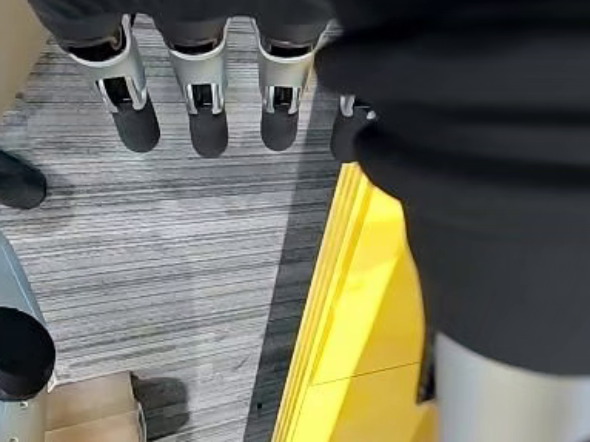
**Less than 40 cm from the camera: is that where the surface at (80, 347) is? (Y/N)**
N.

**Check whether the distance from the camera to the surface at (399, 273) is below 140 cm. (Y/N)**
Y.

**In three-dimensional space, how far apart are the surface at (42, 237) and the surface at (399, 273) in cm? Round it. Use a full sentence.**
As the crow flies, the surface at (42, 237) to the surface at (399, 273) is 53 cm.

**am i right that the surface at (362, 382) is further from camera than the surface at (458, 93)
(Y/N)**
Y.

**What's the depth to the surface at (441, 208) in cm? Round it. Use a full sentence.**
From where the picture was taken, the surface at (441, 208) is about 6 cm away.

